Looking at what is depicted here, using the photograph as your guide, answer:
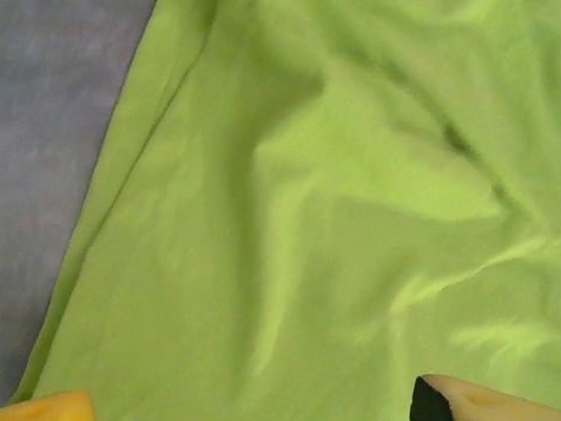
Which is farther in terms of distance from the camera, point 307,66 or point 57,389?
point 307,66

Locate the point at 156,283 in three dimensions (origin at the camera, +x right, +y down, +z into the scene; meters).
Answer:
(-0.060, 0.035, 0.218)

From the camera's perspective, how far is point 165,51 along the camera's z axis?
0.756ft

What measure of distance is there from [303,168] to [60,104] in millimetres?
132

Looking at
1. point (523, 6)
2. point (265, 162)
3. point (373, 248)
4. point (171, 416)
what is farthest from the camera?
point (523, 6)

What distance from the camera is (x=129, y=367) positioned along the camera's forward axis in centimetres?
20.7

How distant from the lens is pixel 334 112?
0.28 meters

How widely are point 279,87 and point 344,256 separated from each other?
105mm

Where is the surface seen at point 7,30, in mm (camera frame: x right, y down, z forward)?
(-118, -78, 194)

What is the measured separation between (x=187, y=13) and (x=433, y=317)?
0.24m

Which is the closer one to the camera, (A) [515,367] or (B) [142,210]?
(B) [142,210]

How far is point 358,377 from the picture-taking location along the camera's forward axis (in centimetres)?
27.7

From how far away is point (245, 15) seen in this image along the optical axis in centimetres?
25.7

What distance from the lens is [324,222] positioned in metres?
0.27

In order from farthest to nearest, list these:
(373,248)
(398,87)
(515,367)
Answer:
1. (515,367)
2. (398,87)
3. (373,248)

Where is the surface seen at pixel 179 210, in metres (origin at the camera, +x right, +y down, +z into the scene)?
(-0.050, 0.000, 0.227)

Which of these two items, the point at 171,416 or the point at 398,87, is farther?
the point at 398,87

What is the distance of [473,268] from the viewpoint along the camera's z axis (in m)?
0.33

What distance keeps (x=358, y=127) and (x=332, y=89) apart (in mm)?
29

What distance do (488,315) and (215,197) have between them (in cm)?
22.4

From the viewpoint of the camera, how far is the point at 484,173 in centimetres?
34.6

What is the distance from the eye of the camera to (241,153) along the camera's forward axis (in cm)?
24.8

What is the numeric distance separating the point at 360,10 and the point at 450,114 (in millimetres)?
99
